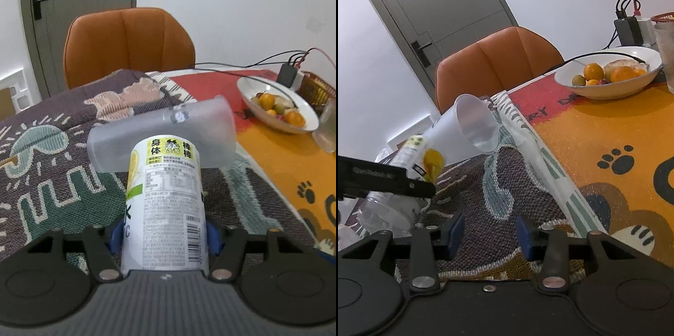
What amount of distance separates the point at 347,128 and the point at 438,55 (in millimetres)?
1007

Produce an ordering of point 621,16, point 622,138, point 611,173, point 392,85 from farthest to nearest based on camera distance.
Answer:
point 392,85, point 621,16, point 622,138, point 611,173

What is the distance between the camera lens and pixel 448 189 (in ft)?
0.920

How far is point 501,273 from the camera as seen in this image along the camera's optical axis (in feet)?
0.523

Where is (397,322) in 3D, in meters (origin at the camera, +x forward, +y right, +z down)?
(0.038, -0.025, 0.037)

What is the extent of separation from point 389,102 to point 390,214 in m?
1.675

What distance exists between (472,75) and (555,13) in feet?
2.067

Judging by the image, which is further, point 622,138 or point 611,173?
point 622,138

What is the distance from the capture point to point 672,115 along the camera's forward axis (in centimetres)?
21.4

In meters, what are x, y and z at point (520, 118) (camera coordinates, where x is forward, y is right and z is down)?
(0.346, 0.023, -0.079)

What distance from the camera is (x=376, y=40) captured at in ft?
4.203

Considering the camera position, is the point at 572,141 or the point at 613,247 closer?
the point at 613,247

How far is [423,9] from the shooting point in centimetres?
126.3

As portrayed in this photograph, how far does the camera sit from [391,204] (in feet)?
0.664

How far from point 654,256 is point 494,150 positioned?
216 millimetres

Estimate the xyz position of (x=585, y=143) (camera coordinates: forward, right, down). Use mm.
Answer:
(254, 97, -29)

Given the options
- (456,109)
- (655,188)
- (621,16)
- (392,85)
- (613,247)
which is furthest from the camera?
(392,85)

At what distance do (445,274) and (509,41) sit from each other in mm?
785

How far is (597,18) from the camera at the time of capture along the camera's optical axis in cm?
67.1

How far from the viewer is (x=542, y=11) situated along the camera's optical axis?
1.015 metres

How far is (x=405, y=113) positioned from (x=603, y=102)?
1.665m

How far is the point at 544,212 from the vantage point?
0.166 metres

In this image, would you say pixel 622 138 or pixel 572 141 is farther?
pixel 572 141
